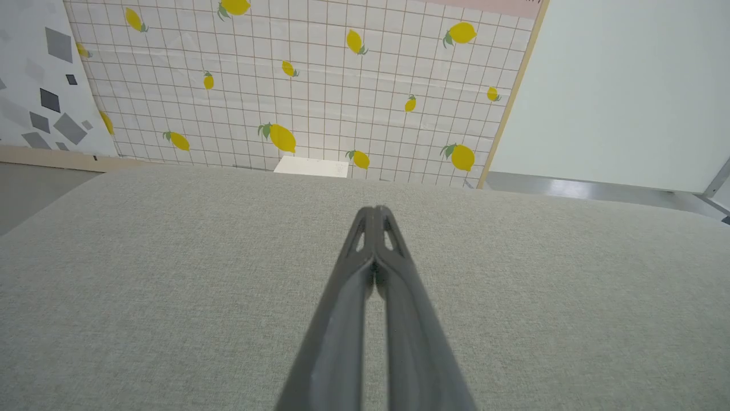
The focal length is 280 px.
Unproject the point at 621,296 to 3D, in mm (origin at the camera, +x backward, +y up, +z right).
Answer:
(-256, -99, 250)

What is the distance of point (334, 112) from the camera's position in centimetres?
83.9

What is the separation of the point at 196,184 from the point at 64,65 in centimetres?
84.5

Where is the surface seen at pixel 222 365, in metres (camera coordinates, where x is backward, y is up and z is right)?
(-0.176, -0.112, -0.092)

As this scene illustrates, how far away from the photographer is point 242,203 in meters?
0.33

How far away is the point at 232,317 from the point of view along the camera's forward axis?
0.20 meters

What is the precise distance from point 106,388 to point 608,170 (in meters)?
1.55

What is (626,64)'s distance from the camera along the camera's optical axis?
2.978ft

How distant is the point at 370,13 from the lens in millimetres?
702

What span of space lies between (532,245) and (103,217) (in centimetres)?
47.7

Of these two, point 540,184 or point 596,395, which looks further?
point 540,184

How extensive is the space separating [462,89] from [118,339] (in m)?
0.87

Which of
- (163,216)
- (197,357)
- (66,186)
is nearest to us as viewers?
(197,357)

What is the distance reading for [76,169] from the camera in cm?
96.5

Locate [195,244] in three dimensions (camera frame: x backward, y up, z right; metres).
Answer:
(-0.263, -0.048, -0.161)

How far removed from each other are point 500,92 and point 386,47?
355mm

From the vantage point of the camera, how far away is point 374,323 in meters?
0.21

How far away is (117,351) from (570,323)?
342mm

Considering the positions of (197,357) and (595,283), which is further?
(595,283)

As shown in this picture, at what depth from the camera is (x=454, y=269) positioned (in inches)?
10.43

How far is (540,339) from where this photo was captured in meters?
0.21

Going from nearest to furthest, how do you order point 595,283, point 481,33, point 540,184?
point 595,283
point 481,33
point 540,184

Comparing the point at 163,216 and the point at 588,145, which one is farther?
the point at 588,145
